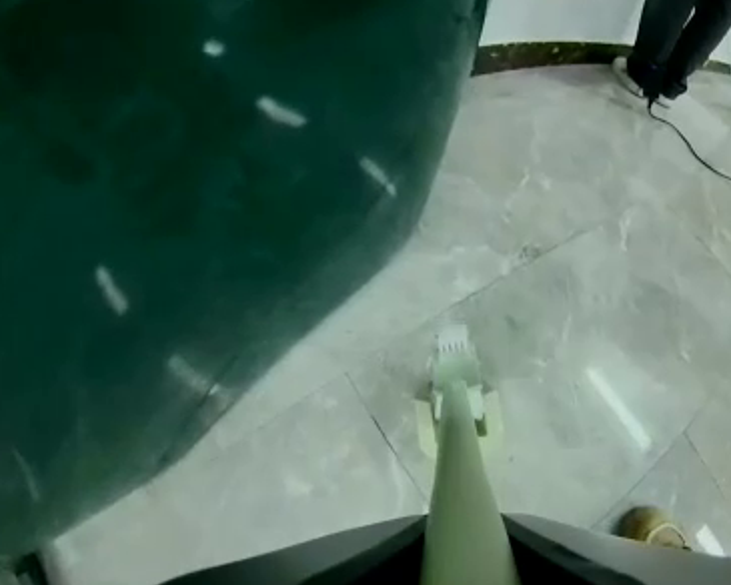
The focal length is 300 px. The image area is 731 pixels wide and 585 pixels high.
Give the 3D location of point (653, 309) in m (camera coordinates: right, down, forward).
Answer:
(0.493, 0.004, 0.376)

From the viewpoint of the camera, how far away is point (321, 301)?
1.437 feet

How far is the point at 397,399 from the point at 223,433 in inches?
10.61

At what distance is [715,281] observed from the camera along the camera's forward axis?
0.372 m

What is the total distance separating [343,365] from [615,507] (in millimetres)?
452

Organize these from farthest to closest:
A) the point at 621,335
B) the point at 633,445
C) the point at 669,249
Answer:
the point at 669,249
the point at 621,335
the point at 633,445

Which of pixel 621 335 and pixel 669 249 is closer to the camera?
pixel 621 335

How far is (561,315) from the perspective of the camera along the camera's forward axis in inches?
16.04

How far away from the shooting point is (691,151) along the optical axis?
0.571 m

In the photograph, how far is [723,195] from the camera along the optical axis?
1.568 ft

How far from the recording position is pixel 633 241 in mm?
451

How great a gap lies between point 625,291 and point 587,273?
7.9 centimetres

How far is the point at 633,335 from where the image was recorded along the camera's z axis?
36.4 centimetres

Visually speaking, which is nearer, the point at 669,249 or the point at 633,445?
the point at 633,445

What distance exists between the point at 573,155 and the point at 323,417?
2.465 ft

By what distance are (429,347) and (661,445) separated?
0.403 m

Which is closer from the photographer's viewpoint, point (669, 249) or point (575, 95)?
point (669, 249)

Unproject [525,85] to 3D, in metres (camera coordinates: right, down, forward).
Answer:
(0.412, -0.639, 0.759)

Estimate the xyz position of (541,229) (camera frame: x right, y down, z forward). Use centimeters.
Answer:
(30.9, -12.9, 49.6)

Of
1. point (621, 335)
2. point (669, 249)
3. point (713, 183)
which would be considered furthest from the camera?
point (713, 183)

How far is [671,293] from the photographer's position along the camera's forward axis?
1.255ft

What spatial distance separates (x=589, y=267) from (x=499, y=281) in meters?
0.176

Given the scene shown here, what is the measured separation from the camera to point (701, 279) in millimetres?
381
